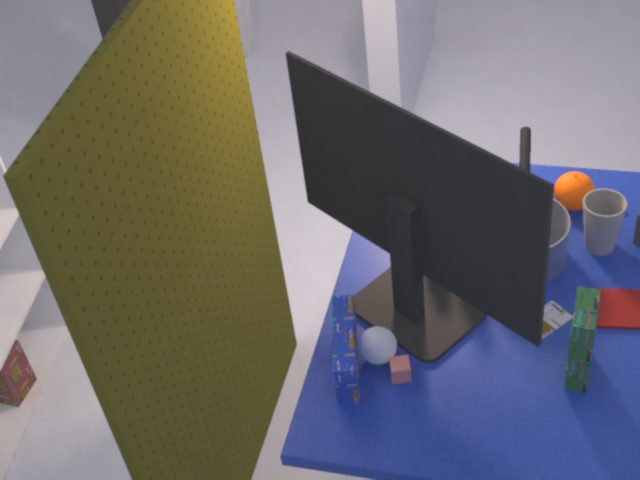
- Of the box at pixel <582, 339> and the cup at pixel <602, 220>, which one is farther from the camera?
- The cup.
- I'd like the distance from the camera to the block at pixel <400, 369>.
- 1.66m.
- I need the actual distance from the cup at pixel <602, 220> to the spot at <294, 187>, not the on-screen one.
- 1.57m.
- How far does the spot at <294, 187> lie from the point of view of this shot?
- 3.22m.
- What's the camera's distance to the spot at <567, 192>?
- 1.91m.
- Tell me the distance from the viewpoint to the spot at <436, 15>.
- 3.91m.
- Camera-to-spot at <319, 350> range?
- 1.76m.
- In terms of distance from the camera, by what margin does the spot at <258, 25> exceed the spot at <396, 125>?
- 2.48m.
